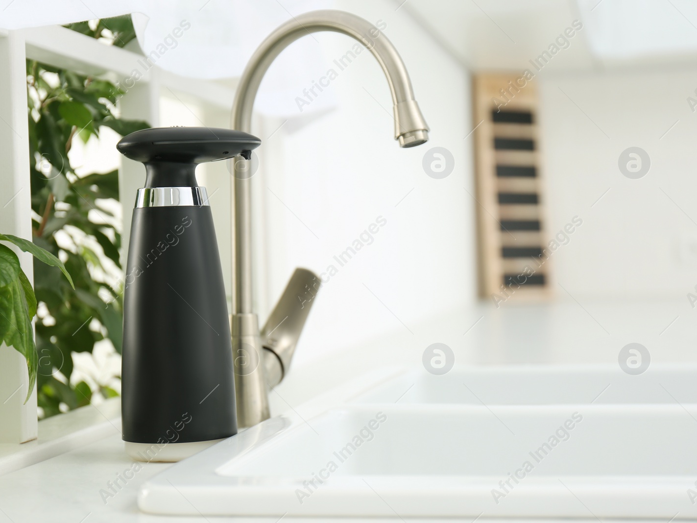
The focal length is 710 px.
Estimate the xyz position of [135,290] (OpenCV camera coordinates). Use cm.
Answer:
(-16, 2, 53)

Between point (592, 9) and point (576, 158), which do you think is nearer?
point (592, 9)

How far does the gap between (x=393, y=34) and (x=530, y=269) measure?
1.80 meters

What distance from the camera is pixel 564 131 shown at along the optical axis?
3843mm

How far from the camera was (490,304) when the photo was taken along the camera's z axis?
3.37 m

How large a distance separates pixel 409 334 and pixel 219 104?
93 centimetres

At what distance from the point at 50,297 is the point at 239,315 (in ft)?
0.92

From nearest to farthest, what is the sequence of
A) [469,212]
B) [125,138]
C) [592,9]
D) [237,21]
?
[125,138], [237,21], [592,9], [469,212]

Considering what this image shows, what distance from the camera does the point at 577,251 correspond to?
384 cm

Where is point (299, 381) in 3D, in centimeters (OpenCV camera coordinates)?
(-7, 17, 100)

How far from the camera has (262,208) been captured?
148cm

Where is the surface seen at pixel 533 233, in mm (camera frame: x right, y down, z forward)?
(982, -148, 3796)

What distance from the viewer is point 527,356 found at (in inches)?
49.8

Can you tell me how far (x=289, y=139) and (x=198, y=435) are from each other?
111cm

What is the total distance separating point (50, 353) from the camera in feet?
2.83

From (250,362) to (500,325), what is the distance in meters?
1.49

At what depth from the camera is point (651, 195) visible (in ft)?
12.3

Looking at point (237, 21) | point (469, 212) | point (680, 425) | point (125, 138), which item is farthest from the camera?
point (469, 212)

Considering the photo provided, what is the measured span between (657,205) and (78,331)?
3462mm

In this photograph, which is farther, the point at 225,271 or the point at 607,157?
the point at 607,157

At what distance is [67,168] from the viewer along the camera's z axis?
877 mm

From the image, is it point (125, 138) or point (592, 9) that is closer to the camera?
point (125, 138)

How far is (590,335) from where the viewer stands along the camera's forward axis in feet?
5.51
